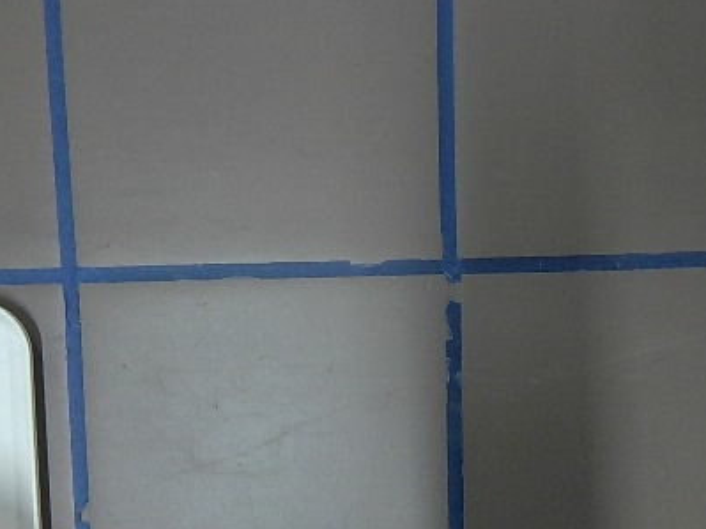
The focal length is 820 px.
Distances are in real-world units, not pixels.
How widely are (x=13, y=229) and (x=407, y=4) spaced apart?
28.2 cm

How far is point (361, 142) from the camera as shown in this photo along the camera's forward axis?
51.1 cm

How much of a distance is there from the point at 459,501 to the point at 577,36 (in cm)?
30.0

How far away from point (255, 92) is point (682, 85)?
0.262 meters

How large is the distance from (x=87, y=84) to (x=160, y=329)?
0.520 ft

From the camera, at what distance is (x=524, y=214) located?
1.673 ft

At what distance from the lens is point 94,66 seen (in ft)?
1.682

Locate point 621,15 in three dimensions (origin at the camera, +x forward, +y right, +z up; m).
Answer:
(0.502, 0.164, 0.152)

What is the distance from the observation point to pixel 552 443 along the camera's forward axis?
1.698 ft

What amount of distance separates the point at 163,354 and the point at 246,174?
0.126 meters

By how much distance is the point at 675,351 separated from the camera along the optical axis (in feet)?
1.680

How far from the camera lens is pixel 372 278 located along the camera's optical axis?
0.515 meters

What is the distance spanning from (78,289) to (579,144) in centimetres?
32.6

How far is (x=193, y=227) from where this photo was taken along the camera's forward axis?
1.695 ft

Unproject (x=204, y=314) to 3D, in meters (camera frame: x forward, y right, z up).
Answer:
(0.520, -0.094, -0.031)

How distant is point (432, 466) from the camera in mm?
521

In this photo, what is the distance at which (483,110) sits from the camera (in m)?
0.507

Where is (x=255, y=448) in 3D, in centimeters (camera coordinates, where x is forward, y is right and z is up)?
(52.3, -6.2, -11.8)
